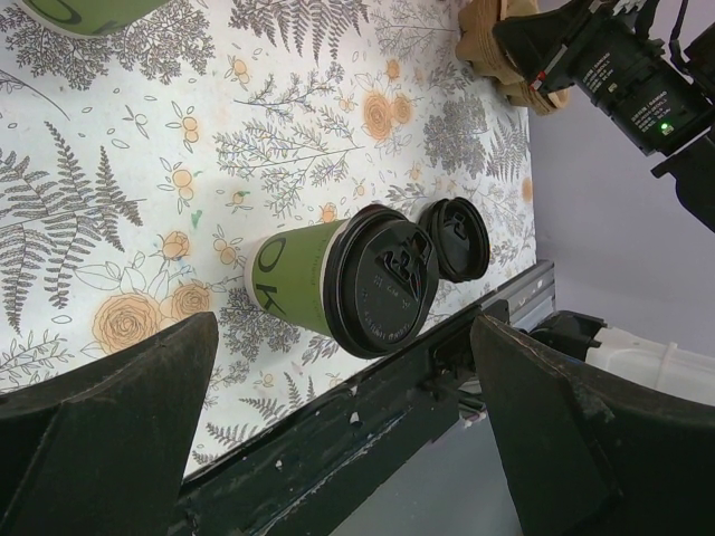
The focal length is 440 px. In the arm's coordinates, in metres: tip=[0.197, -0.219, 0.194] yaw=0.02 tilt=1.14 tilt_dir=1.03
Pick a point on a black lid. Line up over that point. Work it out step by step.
Black lid: at (453, 222)
Where the gripper would land: (131, 300)
Offset right in the picture ≈ 0.326 m
Offset up in the picture ≈ 0.073 m
Picture right, in the arm's axes = (cos(yaw), sin(yaw)) = (cos(0.02), sin(0.02)) = (1.000, 0.020)
Picture up, in the arm's axes = (-sin(yaw), cos(yaw)) = (-0.020, 1.000)
Move = offset right · picture right + offset up · picture up = 0.326 · (1.000, 0.020) + 0.073 · (-0.020, 1.000) = (0.325, 0.080) m
Goal = tip + move = (0.197, -0.219) + (0.325, 0.080) = (0.522, -0.139) m
Distance to move = √(0.325² + 0.080²) = 0.335 m
Lined up before moving (within 0.02 m)? 0.335 ≥ 0.02, so no
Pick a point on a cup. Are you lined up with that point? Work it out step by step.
Cup: at (353, 279)
Where the gripper would land: (131, 300)
Offset right in the picture ≈ 0.067 m
Offset up in the picture ≈ 0.015 m
Picture right, in the arm's axes = (cos(yaw), sin(yaw)) = (cos(0.02), sin(0.02)) = (1.000, 0.020)
Picture up, in the arm's axes = (-sin(yaw), cos(yaw)) = (-0.020, 1.000)
Move = offset right · picture right + offset up · picture up = 0.067 · (1.000, 0.020) + 0.015 · (-0.020, 1.000) = (0.067, 0.016) m
Goal = tip + move = (0.197, -0.219) + (0.067, 0.016) = (0.264, -0.203) m
Distance to move = √(0.067² + 0.016²) = 0.069 m
Lined up (within 0.02 m)? 0.069 ≥ 0.02, so no
